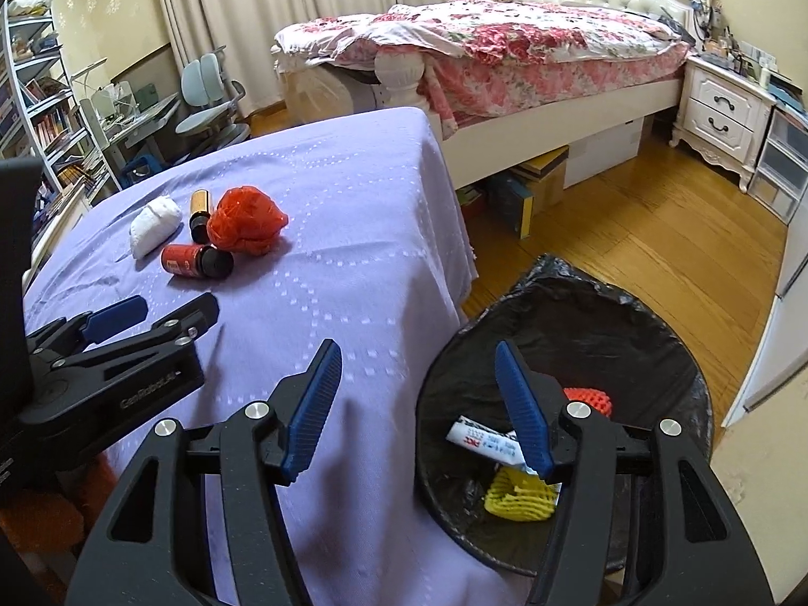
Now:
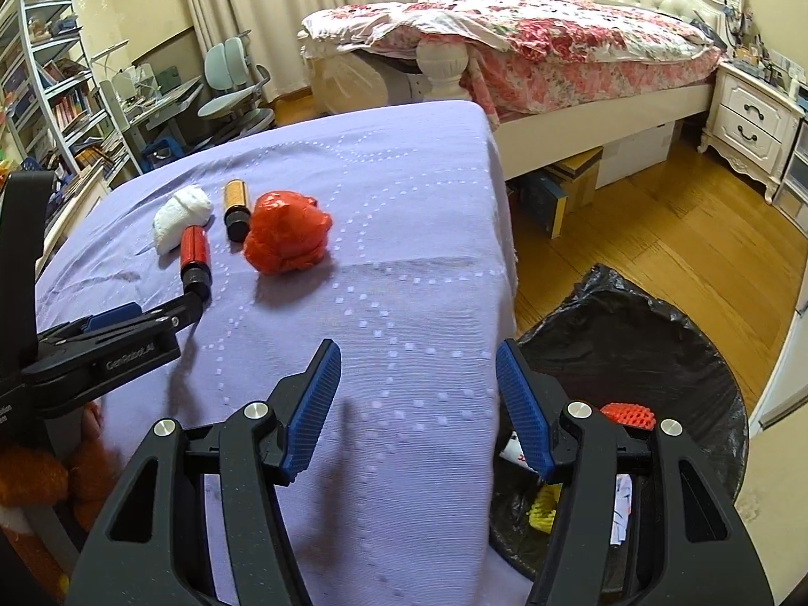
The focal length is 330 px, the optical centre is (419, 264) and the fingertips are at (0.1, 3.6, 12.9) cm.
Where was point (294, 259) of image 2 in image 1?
[245, 250]
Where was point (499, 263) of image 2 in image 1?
[416, 246]
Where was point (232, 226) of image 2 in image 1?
[195, 229]
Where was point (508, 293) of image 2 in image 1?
[432, 275]
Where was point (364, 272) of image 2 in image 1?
[299, 260]
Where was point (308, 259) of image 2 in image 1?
[254, 251]
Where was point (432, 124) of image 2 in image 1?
[373, 130]
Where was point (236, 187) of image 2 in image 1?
[201, 195]
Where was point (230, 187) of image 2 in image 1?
[196, 196]
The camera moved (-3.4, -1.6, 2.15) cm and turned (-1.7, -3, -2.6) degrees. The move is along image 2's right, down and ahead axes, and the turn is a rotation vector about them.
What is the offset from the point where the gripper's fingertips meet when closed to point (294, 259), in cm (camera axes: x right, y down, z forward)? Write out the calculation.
Match in image 1: (245, 250)
Lens distortion: too large to triangulate
Estimated depth ~ 17.1 cm
Right of the camera ~ -6.8 cm
Down from the camera ~ -0.3 cm
Offset = (right, down, depth) - fingertips = (-6.8, -0.3, 17.1) - (0.1, 3.6, 12.9) = (-6.9, -3.9, 4.2) cm
Between the fingers? no
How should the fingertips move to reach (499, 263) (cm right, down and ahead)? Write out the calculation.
Match in image 1: (416, 246)
Lens distortion: small
With the camera's turn undone = (416, 246) rotated by (1.7, 3, 2.6) degrees = (434, 236)
Parallax in x = 434 - 499 = -65 px
Pixels from centre = 434 - 419 = 15 px
Depth = (focal length * move right - pixels from centre * move ahead) / parallax = (330 * (-3.4) - 15 * 2.15) / (-65) = (-1122 - 32.25) / (-65) = -1154.25 / (-65) = 17.8 cm
Right of the camera = (x - centre x) * depth / focal length = (499 - 419) * 17.8 / 330 = 4.3 cm
Down from the camera = (y - centre y) * depth / focal length = (263 - 264) * 17.8 / 330 = -0.1 cm
Offset = (right, down, depth) - fingertips = (4.3, -0.1, 17.8) - (0.1, 3.6, 12.9) = (4.2, -3.7, 4.9) cm
Between the fingers? no
